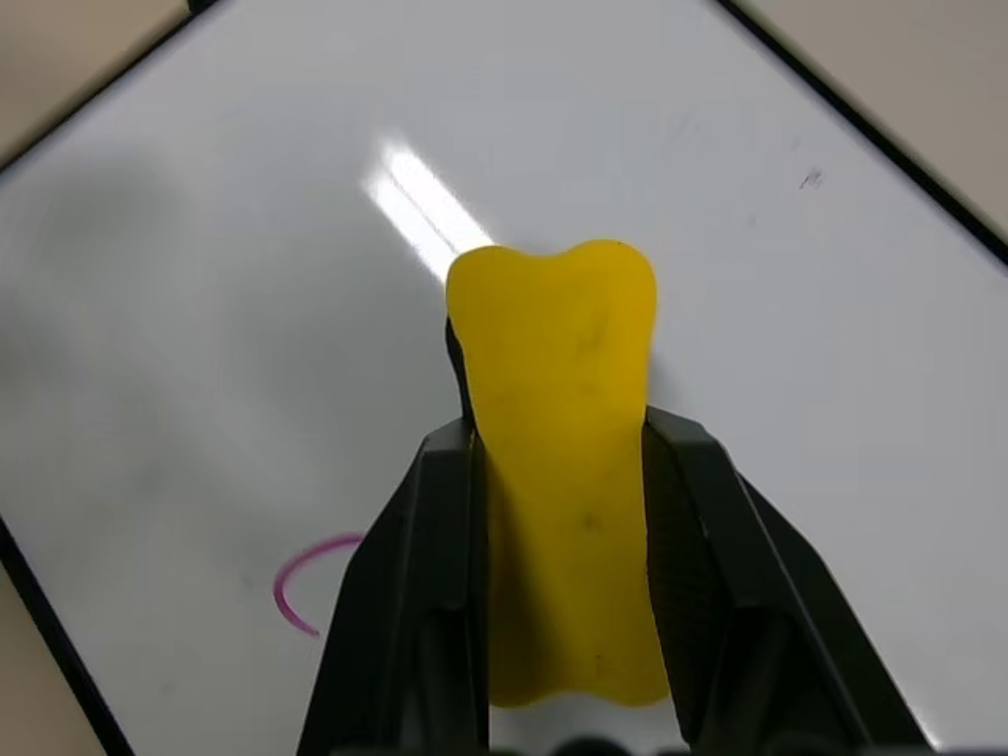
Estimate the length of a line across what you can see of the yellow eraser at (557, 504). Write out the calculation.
Actual size ≈ 6.5 cm
Edge pixels: (550, 256), (563, 692)
Size in pixels = √((563 − 550)² + (692 − 256)²) = 436 px
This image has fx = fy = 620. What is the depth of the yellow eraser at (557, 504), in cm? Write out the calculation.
Distance = focal length × actual size ÷ size in pixels = 620 × 6.5 ÷ 436 = 9.2 cm
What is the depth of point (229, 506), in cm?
13.2
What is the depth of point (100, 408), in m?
0.138
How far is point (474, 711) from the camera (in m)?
0.068
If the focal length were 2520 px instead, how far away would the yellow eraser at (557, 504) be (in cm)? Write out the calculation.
Distance = focal length × actual size ÷ size in pixels = 2520 × 6.5 ÷ 436 = 37.6 cm
